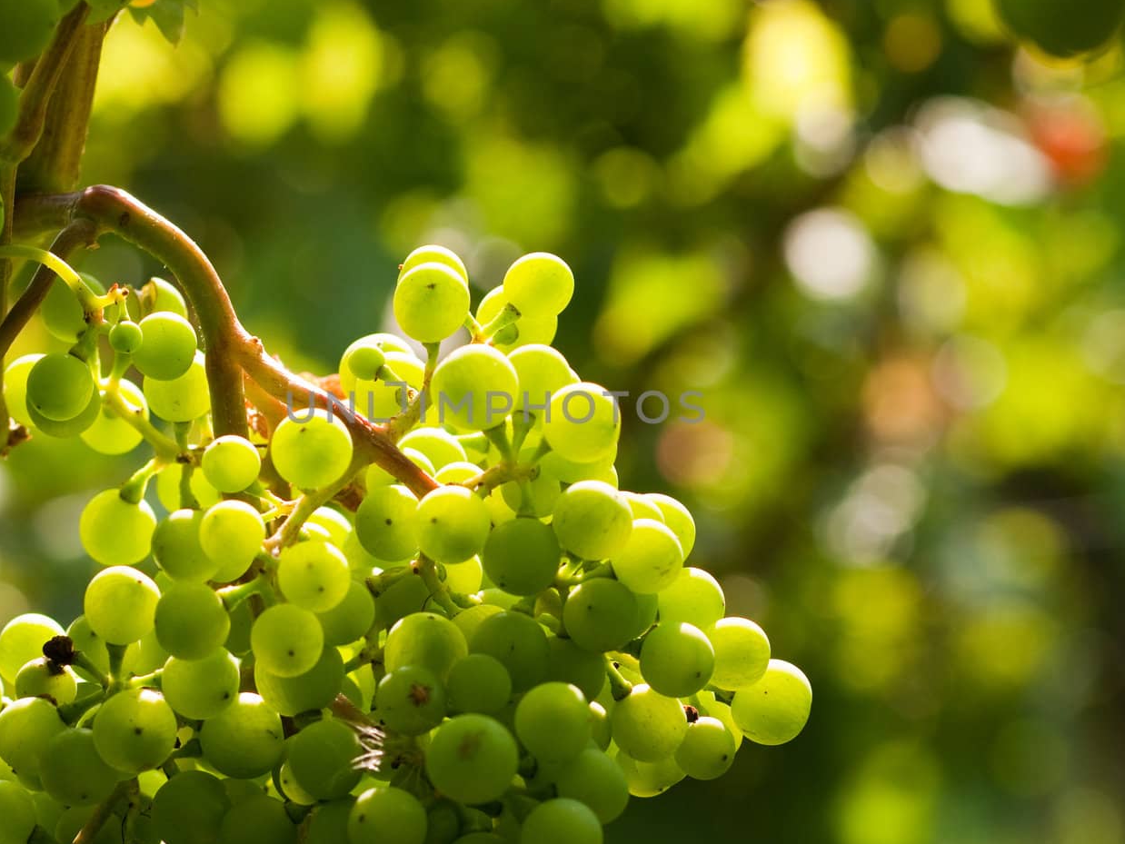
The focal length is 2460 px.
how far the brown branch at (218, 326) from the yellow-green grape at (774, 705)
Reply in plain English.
Just about 10.3 cm.

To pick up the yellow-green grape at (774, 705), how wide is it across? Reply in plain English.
It's about 1.3 cm across.

